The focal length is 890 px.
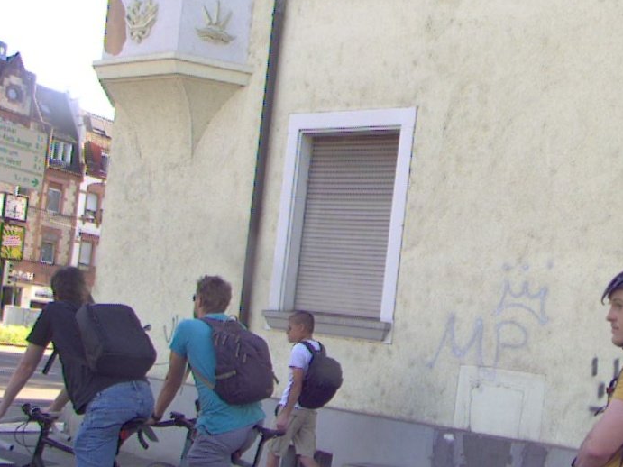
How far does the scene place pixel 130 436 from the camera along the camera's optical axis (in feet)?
14.7

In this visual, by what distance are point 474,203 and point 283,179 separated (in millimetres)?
2262

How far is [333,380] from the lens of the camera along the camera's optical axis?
23.5ft

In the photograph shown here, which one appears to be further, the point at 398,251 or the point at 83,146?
the point at 83,146

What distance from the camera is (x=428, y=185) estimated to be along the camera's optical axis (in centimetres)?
810

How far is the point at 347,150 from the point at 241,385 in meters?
4.38

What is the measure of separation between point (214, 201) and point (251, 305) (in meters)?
1.25

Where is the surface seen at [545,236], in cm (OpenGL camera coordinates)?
(194, -1, -723)

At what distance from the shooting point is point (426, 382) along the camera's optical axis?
25.5 feet

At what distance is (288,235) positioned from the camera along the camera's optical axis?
9.09 metres

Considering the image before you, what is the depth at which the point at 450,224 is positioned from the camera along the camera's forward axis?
310 inches

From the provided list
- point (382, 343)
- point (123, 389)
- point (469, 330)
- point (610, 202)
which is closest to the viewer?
point (123, 389)

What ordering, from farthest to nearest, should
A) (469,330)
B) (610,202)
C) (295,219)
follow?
(295,219)
(469,330)
(610,202)

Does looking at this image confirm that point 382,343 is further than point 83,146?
No

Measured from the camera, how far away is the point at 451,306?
7.74m

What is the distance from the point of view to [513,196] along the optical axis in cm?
750

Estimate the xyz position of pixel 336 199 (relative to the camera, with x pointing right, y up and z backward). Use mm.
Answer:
(264, 313, -8957)

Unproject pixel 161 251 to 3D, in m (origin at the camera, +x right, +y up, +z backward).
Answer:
(-1.61, -0.21, -10.25)

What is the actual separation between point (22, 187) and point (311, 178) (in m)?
4.35

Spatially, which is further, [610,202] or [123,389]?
[610,202]

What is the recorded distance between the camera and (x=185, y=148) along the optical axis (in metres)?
10.2

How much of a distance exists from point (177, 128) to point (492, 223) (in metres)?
4.07

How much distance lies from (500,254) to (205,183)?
12.1ft
